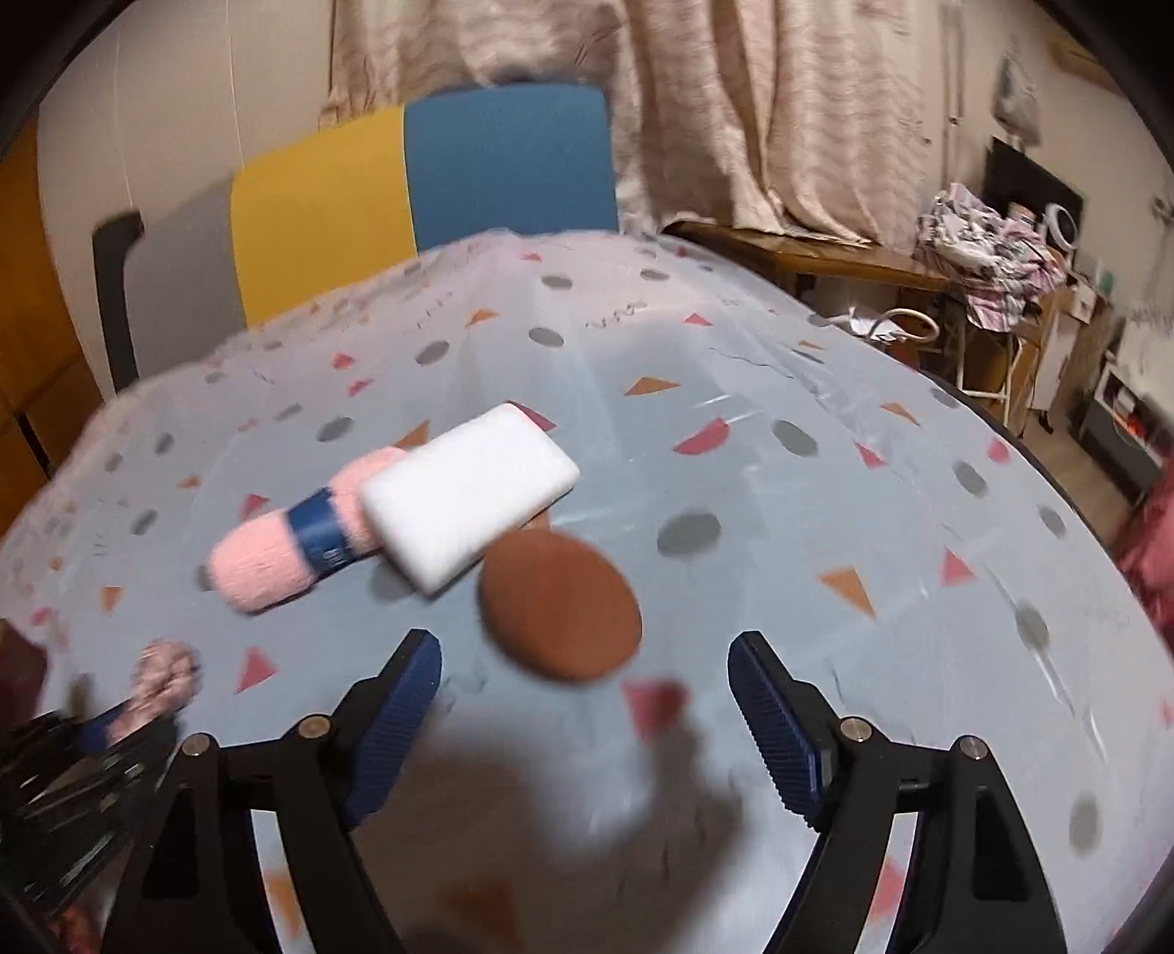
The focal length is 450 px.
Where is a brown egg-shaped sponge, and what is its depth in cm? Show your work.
Pixel: (560, 610)
Edge pixels: (497, 541), (615, 669)
Size in pixels = √((615 - 497)² + (669 - 541)²) = 174 px
True size ≈ 6.5 cm
Depth = focal length · true size / size in pixels = 450 · 6.5 / 174 = 16.8 cm
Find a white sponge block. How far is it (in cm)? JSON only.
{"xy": [495, 472], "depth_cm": 20.7}
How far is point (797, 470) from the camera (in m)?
0.235
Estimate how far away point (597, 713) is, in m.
0.155
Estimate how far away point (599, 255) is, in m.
0.456
